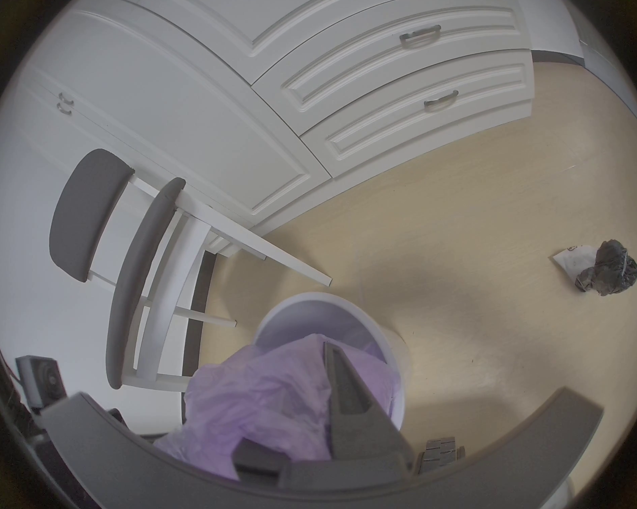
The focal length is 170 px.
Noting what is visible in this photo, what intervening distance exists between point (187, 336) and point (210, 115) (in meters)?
1.100

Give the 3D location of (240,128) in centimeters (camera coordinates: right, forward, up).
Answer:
(-21.2, 38.8, 34.3)

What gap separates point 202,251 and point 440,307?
130.3 cm

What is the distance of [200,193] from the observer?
0.566 meters

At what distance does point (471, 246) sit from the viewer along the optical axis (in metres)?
0.313

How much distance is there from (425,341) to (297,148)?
58.5 cm

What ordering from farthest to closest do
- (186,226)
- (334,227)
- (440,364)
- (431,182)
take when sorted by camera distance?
(334,227) > (431,182) > (440,364) > (186,226)

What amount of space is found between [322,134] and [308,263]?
1.313ft

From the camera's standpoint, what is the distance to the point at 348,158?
1.622 ft

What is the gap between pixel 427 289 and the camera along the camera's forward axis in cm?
34.4

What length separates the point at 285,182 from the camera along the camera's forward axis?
0.567m

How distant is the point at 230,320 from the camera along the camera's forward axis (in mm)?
696

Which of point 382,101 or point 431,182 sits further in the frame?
point 431,182

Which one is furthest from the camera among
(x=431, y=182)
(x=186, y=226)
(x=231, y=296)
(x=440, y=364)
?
(x=231, y=296)

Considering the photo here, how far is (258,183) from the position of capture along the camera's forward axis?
1.843ft

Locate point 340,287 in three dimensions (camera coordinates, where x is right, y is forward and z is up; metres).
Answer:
(0.061, 0.482, -0.091)

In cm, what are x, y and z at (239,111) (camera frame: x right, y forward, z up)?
(-20.2, 34.7, 36.7)

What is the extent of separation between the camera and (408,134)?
0.415 metres

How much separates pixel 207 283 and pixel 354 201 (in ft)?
3.417

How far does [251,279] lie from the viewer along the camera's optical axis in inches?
29.88

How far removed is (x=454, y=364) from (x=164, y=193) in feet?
1.844

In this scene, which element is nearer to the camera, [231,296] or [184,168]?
[184,168]

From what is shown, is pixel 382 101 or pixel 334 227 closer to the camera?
pixel 382 101
